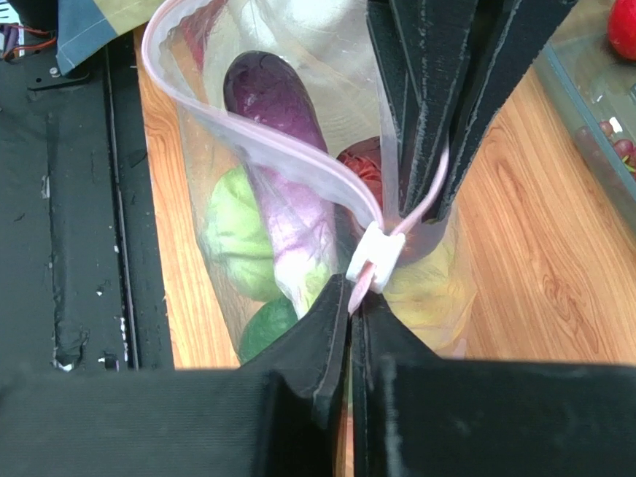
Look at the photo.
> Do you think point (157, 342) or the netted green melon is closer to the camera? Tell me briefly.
I can't see the netted green melon here.
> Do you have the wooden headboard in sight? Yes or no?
No
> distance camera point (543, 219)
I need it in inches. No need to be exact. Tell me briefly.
That's 18 inches.
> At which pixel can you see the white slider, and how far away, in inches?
(376, 257), 5 inches
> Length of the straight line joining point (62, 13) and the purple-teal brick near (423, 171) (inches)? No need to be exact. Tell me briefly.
I'd need a view that shows the purple-teal brick, and this one doesn't.
